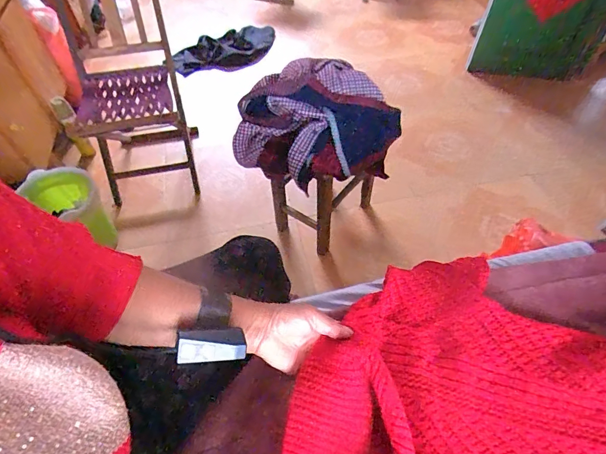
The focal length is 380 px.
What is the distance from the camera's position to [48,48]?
154.1cm

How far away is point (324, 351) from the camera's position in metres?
0.454

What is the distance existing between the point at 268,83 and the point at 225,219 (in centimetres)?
61.6

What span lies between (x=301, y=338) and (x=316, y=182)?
2.348 ft

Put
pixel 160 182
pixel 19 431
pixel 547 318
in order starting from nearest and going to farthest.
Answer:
1. pixel 19 431
2. pixel 547 318
3. pixel 160 182

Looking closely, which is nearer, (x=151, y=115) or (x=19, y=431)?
(x=19, y=431)

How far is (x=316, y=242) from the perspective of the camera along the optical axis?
1.352m

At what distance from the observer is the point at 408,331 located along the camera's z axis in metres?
0.552

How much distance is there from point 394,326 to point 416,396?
9.9 centimetres

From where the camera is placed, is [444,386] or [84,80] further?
[84,80]

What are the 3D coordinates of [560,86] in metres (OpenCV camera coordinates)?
(1.403, -0.770, 2.100)

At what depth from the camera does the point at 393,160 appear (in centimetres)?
166.7

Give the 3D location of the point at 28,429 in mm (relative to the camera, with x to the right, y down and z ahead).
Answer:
(-173, 128, 231)

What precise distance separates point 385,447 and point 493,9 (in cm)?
226.2

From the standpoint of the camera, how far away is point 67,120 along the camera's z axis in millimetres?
1569

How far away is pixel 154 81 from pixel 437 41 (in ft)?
5.457

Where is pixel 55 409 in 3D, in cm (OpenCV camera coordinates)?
(-16.9, 12.4, 25.0)

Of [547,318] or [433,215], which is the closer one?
[547,318]

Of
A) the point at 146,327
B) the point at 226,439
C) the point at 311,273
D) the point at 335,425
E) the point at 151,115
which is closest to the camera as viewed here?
the point at 146,327

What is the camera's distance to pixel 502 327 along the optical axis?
54.9 cm

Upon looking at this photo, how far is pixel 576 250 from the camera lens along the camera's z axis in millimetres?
662

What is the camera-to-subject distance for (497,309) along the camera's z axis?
22.25 inches

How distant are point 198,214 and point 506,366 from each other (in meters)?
1.257
